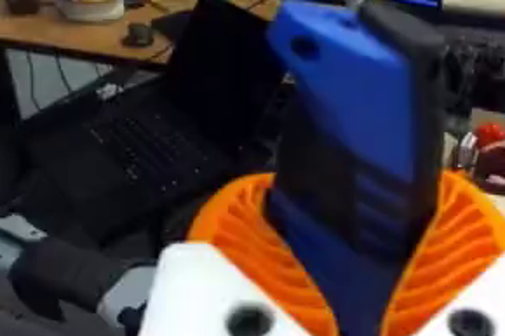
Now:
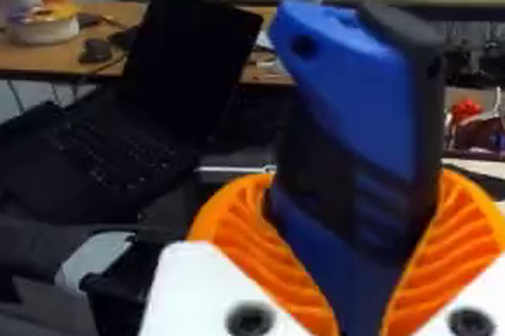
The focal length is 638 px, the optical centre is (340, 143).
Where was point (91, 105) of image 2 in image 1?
[132, 100]
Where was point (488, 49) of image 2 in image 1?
out of view
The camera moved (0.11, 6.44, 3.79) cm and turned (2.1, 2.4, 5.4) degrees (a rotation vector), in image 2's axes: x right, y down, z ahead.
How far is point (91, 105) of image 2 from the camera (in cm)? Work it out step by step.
Match in image 1: (132, 100)
Lens distortion: small
Without the rotation = (132, 100) rotated by (-2.1, -2.4, -5.4) degrees = (100, 144)
Disparity in y = 144 - 105 = 39 px
Pixels from centre = 144 - 143 = 1 px
Depth = (focal length * move down - pixels from centre * move ahead) / disparity = (638 * 6.44 - 1 * 3.79) / 39 = (4108.72 - 3.79) / 39 = 4104.93 / 39 = 105.3 cm
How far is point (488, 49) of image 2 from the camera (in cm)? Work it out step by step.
Match in image 1: out of view, so can't triangulate
Estimated depth: about 273.2 cm
